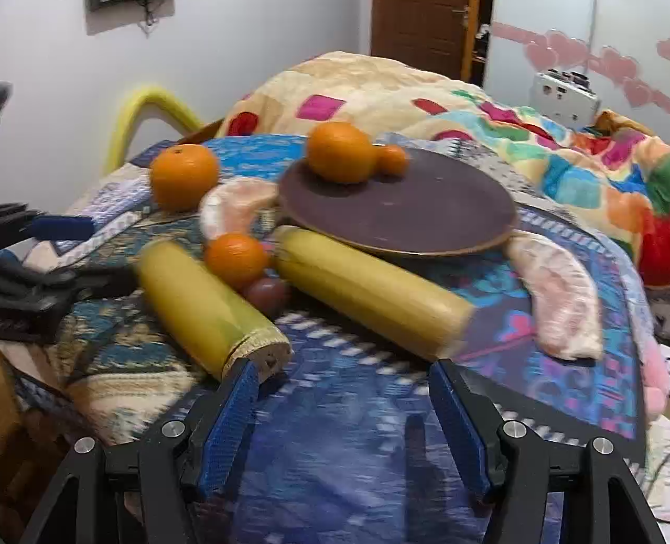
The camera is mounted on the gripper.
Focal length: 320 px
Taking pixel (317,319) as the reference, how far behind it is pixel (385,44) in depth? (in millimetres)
Approx. 2057 mm
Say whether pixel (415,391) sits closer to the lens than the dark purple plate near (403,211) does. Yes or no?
Yes
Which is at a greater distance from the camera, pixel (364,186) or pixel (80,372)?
Pixel (364,186)
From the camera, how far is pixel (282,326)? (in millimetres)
Approx. 168 mm
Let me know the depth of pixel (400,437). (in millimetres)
Approx. 121 mm
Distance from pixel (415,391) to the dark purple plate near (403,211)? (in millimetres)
Approx. 153 mm
